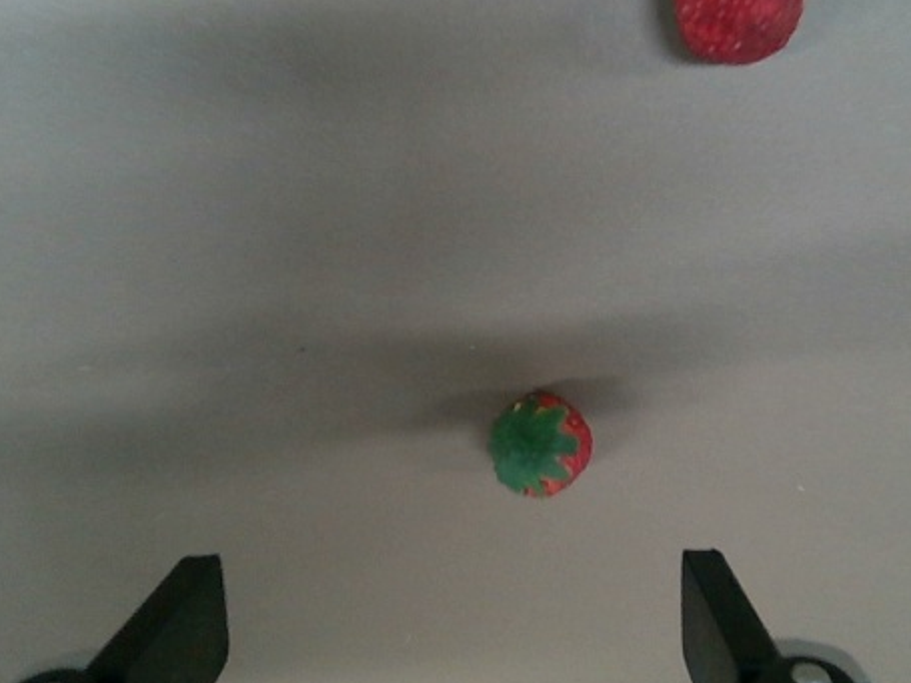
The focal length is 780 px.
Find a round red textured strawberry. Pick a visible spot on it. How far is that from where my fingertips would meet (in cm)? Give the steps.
Where the fingertips would meet: pixel (454, 565), depth ≈ 16.4 cm
Round red textured strawberry: pixel (543, 441), depth ≈ 23.3 cm
Forward = object depth - fingertip depth = 23.3 - 16.4 = 6.9 cm
Right of the fingertips ≈ 2.2 cm
Down from the fingertips ≈ -1.2 cm
Total distance = √(forward² + right² + down²) = √(6.9² + 2.2² + (-1.2)²) = 7.3 cm
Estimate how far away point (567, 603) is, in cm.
28.7
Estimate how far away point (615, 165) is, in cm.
21.7
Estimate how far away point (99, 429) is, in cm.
25.8
